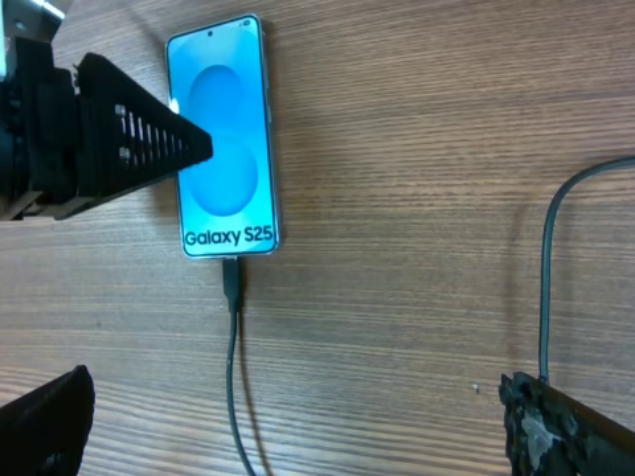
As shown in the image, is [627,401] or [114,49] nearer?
[627,401]

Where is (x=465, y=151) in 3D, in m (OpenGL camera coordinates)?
(0.080, 0.047, -0.236)

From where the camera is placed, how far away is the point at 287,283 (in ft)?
0.886

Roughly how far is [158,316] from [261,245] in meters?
0.100

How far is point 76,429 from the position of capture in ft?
0.280

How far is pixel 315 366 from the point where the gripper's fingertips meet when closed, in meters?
0.179

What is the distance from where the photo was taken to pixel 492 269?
0.773ft

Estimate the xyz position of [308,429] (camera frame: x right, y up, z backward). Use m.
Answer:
(-0.006, -0.121, -0.272)

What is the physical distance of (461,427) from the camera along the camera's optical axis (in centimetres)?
24.5

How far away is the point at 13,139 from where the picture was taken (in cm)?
17.9

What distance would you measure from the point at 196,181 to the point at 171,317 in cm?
9.8

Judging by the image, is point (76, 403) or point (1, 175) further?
point (1, 175)

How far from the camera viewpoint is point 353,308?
0.259 m

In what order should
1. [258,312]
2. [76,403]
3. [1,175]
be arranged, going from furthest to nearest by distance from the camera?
1. [258,312]
2. [1,175]
3. [76,403]

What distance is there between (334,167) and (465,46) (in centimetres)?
9.6

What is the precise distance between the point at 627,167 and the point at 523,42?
8.1cm

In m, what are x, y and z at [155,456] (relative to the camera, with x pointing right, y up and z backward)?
(-0.119, -0.160, -0.308)

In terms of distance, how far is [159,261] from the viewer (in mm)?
297

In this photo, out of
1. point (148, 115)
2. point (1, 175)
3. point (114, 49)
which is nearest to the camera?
point (1, 175)

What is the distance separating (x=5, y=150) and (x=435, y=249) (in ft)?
0.708

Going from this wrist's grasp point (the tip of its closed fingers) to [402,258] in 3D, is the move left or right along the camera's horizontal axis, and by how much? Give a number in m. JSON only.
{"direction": "right", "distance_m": 0.053}

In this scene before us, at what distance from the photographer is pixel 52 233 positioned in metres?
0.325

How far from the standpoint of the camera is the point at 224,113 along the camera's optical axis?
0.267 meters

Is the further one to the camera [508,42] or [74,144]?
[508,42]

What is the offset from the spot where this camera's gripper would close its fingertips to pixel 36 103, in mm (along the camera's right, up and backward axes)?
(-112, 90, -76)

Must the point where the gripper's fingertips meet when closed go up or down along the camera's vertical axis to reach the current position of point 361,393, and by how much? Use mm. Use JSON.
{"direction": "down", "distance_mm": 59}

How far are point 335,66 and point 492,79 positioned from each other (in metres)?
0.088
